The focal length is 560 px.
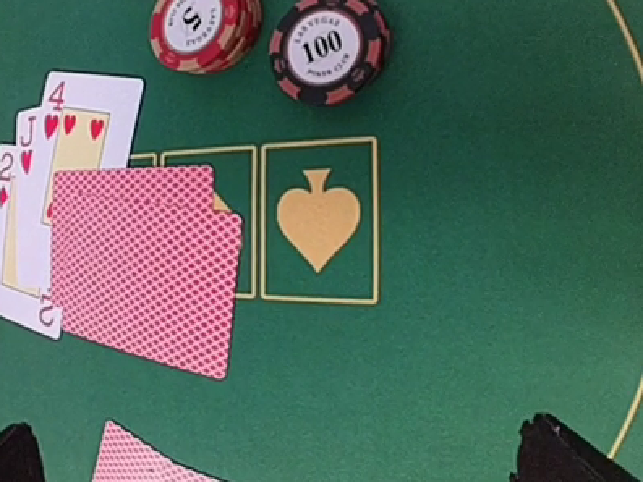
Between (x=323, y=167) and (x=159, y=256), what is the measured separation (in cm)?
7.6

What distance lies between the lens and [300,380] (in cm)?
19.5

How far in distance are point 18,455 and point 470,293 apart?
0.136 metres

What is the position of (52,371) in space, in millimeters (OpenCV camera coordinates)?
(-126, 65, 239)

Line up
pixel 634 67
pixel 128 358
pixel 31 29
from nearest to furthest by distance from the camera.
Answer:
pixel 634 67
pixel 128 358
pixel 31 29

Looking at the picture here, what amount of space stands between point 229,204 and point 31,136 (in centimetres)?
11.9

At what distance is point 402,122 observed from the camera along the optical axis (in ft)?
0.596

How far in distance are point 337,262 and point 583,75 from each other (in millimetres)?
103

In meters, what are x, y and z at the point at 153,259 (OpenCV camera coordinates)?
(-0.067, 0.008, 0.217)

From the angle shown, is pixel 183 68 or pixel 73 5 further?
pixel 73 5

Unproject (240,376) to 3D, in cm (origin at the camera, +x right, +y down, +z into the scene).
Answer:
(-3.0, 5.1, 20.4)

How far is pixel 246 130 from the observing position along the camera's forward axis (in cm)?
20.2

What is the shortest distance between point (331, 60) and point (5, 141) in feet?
0.594

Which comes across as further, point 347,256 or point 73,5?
point 73,5

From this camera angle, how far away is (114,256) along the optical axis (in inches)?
8.81

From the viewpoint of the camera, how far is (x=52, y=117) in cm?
23.8

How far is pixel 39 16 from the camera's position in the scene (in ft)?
0.802

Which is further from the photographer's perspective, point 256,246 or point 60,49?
point 60,49

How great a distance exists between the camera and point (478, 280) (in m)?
0.174

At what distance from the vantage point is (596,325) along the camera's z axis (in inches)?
6.31

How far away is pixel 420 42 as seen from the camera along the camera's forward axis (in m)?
0.178

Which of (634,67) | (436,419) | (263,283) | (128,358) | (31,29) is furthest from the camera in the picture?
(31,29)

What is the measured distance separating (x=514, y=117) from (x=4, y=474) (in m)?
0.166
